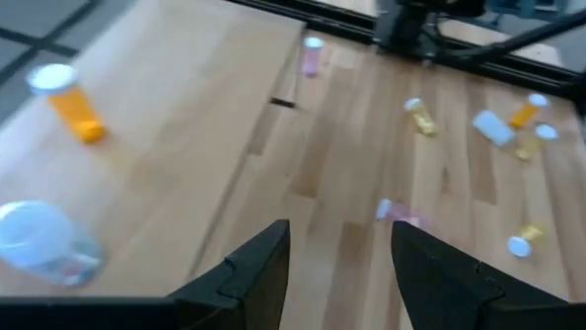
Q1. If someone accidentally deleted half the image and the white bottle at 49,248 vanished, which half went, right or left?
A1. Left

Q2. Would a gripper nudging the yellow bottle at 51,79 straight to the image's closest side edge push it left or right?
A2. Left

